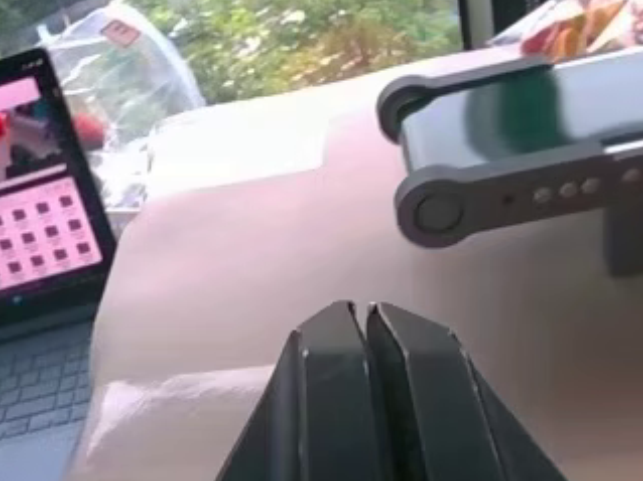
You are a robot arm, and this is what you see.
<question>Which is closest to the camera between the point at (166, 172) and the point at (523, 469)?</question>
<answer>the point at (523, 469)</answer>
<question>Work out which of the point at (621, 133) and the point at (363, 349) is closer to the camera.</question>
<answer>the point at (363, 349)</answer>
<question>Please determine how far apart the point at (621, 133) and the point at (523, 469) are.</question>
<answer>12.2 inches</answer>
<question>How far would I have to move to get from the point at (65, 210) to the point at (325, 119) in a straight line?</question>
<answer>8.8 inches</answer>
